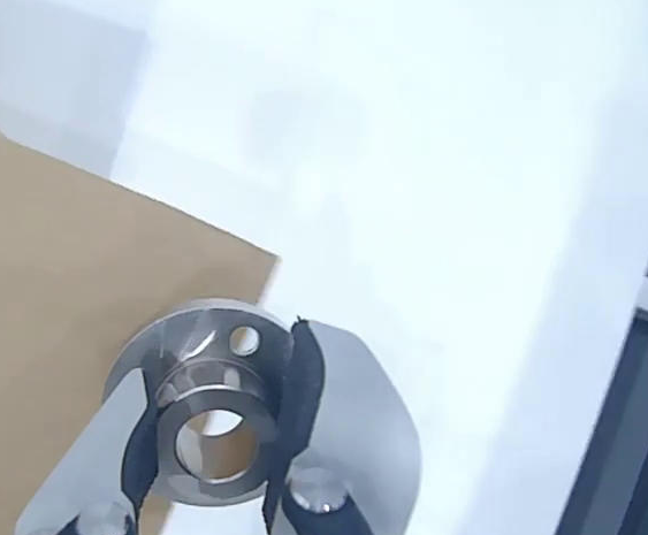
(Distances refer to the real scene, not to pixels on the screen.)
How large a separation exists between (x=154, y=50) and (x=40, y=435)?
254mm

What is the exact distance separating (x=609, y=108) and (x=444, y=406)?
8.09 inches

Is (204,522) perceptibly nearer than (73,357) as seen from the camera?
No

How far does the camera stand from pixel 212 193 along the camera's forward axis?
336 mm

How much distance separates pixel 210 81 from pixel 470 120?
0.157m

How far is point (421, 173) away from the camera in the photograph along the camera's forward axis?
0.360m

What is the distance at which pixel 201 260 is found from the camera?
17.7 cm

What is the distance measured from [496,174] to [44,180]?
276 mm

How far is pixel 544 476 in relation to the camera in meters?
0.359

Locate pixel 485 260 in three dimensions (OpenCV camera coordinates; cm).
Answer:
(9.4, -0.2, 36.3)

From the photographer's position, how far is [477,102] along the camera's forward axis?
37.0cm

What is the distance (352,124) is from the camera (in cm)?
35.5

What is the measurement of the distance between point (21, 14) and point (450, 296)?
0.310 meters

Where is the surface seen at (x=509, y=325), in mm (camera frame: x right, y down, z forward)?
(111, 37, 363)

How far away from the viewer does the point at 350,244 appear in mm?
350

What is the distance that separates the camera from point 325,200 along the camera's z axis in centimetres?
34.9

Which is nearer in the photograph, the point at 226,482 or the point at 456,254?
the point at 226,482

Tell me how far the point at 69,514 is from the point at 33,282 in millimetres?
108

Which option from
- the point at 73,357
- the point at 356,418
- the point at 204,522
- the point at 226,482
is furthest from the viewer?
the point at 204,522

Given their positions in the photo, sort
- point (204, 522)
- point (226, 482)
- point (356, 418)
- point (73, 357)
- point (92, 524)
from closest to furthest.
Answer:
point (92, 524)
point (356, 418)
point (226, 482)
point (73, 357)
point (204, 522)

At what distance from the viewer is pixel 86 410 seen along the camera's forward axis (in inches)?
6.55

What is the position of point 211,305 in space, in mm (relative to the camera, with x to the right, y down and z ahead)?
(-27, 9, 130)
